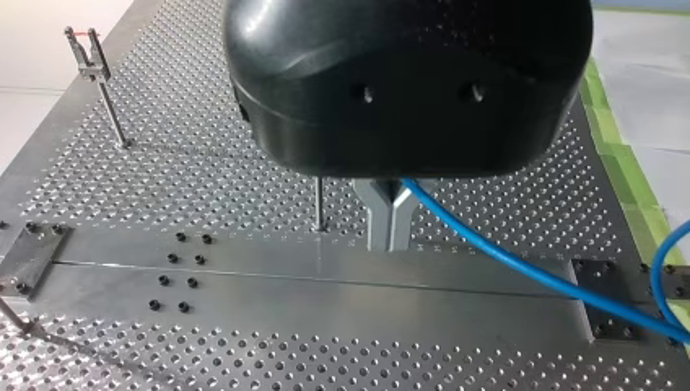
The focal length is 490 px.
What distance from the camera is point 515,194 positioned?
637mm

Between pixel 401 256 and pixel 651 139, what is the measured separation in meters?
0.442

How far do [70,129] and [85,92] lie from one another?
9.0 cm

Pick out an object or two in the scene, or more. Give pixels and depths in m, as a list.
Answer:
- smooth metal strip (326, 276): 0.544 m

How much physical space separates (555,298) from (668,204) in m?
0.232

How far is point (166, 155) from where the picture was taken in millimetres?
669

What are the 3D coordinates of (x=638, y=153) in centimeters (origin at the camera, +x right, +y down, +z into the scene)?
(40.7, -7.4, 69.9)

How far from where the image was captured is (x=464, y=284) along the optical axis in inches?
21.33

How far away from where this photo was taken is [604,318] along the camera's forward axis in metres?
0.513

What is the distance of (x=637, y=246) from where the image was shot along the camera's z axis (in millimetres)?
583

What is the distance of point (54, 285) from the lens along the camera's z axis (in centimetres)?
52.6

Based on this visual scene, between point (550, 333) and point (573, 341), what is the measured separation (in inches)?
0.89

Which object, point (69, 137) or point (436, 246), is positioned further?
point (69, 137)

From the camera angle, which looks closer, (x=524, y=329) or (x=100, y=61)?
(x=524, y=329)

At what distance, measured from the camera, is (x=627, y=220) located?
611 millimetres

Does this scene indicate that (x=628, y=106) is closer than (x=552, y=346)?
No

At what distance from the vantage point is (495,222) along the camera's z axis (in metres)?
0.604

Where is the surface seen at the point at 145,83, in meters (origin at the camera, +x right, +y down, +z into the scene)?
(-0.319, -0.192, 0.778)
